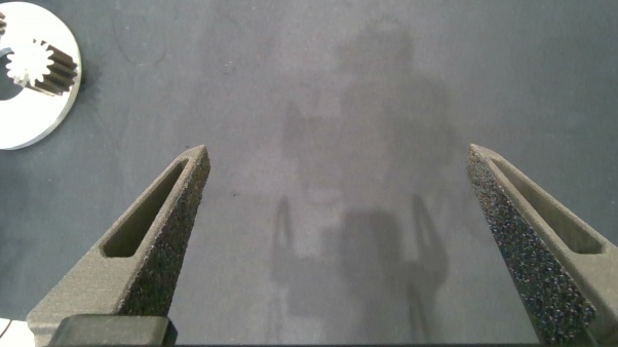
Which of these is closer to the viewer: the spot at pixel (218, 251) or the spot at pixel (495, 225)? Use a full sentence.
Of the spot at pixel (218, 251) and the spot at pixel (495, 225), the camera is closer to the spot at pixel (495, 225).
Is it more than 40 centimetres from the camera to the spot at pixel (368, 24)?
no
Tell me how far into the scene the plate at (25, 78) sits, measured from the camera. Answer in centimetres. Tell me briefly.
The scene depth at the plate at (25, 78) is 26.2 centimetres.
Report the depth value at the spot at pixel (606, 231). Answer in centimetres. Use a full sentence.
The spot at pixel (606, 231) lies at roughly 23.6 centimetres from the camera.
